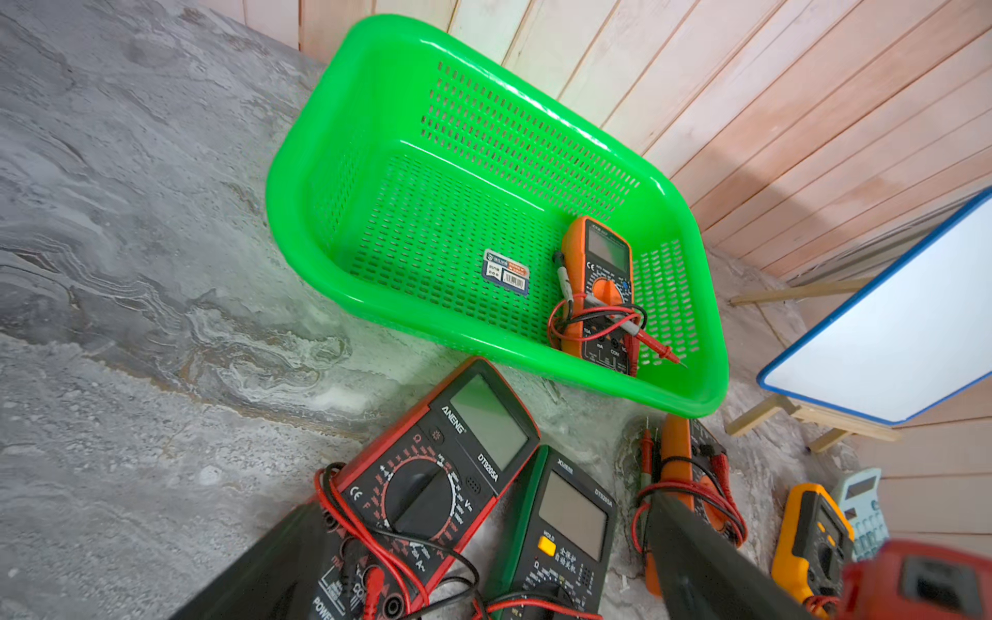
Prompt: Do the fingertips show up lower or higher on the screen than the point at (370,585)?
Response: The fingertips are higher in the camera image.

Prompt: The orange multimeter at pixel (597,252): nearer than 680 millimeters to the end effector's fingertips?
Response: yes

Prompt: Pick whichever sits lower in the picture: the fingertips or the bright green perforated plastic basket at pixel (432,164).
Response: In the picture, the fingertips appear lower than the bright green perforated plastic basket at pixel (432,164).

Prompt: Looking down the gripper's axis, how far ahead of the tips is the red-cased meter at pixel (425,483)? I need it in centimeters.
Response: Approx. 9.1 centimeters.

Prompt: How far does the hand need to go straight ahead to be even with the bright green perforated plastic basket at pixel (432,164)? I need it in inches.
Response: I'd say 13.2 inches.

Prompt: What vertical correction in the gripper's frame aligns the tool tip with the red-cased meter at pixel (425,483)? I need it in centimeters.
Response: It's 10.0 centimeters down.

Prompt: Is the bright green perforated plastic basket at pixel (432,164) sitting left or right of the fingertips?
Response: Left, judging by the image.

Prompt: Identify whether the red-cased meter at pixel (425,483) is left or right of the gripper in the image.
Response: Left!

